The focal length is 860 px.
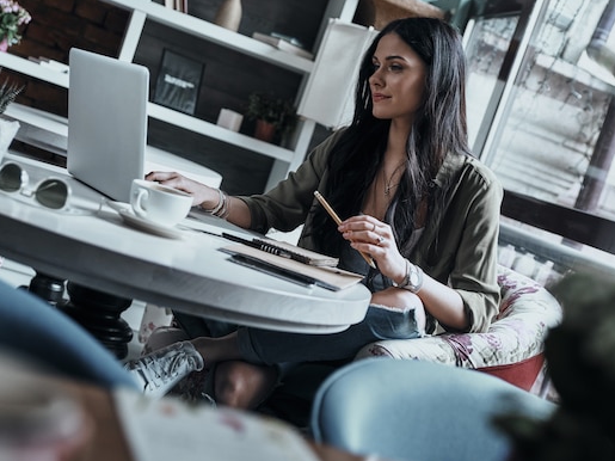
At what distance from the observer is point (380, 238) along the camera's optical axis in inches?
69.6

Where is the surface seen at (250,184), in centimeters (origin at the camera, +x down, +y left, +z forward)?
(-23, 28, 425)

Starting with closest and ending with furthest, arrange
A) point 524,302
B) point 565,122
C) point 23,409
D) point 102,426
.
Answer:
point 23,409, point 102,426, point 524,302, point 565,122

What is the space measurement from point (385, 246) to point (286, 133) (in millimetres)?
2312

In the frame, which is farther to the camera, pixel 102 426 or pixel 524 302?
pixel 524 302

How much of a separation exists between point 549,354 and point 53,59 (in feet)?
12.6

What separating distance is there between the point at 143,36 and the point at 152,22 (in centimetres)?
8

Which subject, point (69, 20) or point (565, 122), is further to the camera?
point (69, 20)

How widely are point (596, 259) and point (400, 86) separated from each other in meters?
0.90

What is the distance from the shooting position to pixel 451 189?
2.27 m

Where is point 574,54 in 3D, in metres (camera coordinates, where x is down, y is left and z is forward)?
(-0.63, -0.96, 3.10)

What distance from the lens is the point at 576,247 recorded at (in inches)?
111

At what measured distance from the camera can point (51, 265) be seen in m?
1.15

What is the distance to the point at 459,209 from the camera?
2.23 meters

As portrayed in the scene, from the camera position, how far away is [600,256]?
2.72 metres

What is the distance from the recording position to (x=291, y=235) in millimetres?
3638

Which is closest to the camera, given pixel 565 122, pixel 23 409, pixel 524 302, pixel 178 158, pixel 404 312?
pixel 23 409

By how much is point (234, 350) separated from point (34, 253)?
91 cm

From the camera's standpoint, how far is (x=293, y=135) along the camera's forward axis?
4.04 metres

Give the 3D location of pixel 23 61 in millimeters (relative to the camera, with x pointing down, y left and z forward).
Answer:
(-710, 1195, 3646)

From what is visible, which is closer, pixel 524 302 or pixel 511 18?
pixel 524 302

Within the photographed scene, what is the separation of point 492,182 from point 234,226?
69 centimetres

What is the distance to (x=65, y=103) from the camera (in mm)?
4066
